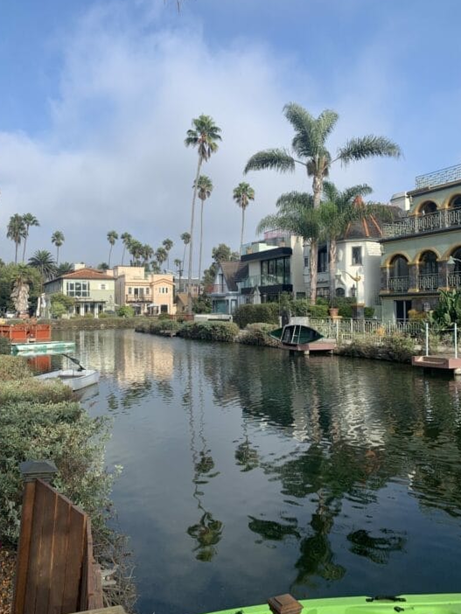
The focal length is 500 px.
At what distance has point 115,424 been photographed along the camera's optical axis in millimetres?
14654

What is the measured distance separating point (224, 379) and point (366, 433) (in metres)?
10.6

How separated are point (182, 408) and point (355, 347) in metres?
15.9

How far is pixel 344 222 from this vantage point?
39398mm

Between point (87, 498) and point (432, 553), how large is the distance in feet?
15.8

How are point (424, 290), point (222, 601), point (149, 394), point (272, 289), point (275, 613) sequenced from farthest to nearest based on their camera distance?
point (272, 289) → point (424, 290) → point (149, 394) → point (222, 601) → point (275, 613)

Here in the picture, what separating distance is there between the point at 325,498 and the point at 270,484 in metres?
1.20

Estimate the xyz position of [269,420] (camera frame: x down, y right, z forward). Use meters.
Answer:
(3.37, 1.17, 15.11)

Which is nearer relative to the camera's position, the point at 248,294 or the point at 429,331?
the point at 429,331

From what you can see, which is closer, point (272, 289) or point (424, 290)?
point (424, 290)

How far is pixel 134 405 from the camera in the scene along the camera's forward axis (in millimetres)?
17335

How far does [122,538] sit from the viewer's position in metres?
7.21

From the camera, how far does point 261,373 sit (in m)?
25.0

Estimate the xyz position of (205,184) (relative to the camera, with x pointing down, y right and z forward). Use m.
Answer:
(-19.16, -3.99, 78.69)

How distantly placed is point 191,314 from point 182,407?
155ft

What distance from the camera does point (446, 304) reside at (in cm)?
2703

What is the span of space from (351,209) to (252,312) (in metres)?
13.7

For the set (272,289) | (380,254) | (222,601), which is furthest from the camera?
(272,289)

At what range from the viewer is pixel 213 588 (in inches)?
248

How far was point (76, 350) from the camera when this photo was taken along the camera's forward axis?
123ft

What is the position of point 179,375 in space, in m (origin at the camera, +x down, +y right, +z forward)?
(3.37, -2.50, 24.80)

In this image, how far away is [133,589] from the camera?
5730 millimetres

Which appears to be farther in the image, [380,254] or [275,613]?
[380,254]
